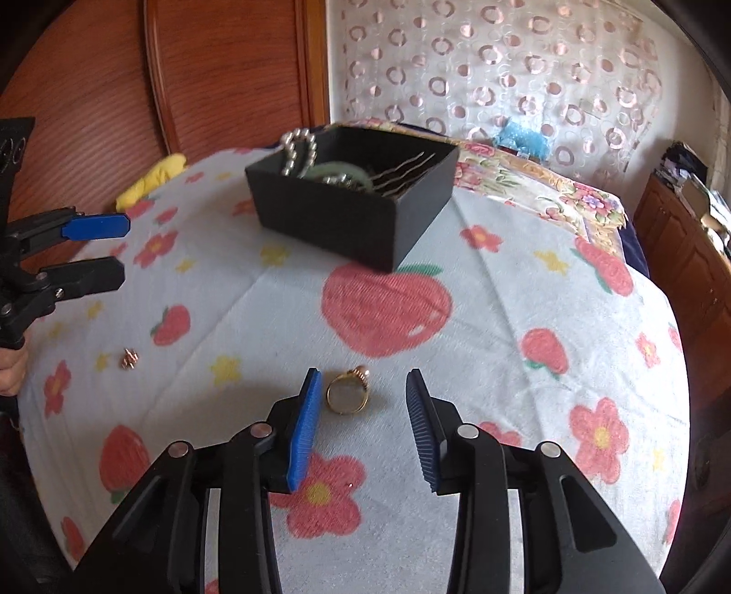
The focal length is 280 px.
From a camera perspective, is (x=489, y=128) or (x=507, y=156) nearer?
(x=507, y=156)

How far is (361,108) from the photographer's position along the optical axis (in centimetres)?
180.6

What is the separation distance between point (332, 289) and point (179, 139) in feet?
3.037

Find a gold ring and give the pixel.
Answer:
(348, 394)

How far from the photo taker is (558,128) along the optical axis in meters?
1.224

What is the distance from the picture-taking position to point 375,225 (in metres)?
0.158

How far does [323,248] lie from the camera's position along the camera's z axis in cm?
20.1

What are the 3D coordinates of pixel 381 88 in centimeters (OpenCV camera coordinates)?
(13.1, -162.9, 161.9)

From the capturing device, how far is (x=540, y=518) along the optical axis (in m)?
0.046

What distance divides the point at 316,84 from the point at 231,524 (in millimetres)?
2387

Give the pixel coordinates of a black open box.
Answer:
(352, 210)

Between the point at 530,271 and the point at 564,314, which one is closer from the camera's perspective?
the point at 564,314

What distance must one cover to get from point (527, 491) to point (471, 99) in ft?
6.869

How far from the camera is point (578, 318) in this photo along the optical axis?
0.157m

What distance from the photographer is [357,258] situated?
0.616ft

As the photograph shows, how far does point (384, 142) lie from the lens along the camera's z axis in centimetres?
23.5

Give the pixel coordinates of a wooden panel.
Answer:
[206,78]

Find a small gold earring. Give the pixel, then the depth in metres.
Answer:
(129, 359), 0.139 metres

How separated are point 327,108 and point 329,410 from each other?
96.41 inches

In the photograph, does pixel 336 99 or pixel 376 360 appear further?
pixel 336 99

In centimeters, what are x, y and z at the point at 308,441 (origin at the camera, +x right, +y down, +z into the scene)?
(-1.9, 4.5, 8.6)
